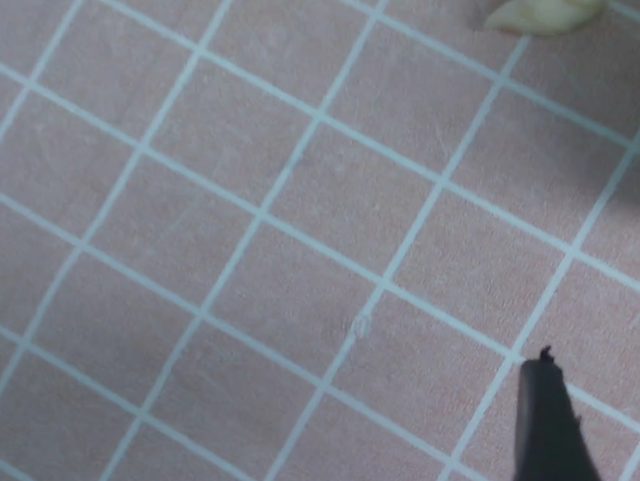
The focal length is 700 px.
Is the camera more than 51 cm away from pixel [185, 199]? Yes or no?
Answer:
no
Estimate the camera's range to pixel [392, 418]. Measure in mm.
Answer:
Approximately 225 mm.
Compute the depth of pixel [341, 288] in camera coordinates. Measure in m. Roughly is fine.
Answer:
The depth is 0.23 m.
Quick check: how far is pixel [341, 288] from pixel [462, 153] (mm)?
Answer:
It comes to 60 mm.
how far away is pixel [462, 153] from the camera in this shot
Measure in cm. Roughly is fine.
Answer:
About 23 cm.
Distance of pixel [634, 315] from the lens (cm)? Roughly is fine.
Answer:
Roughly 21 cm from the viewpoint.
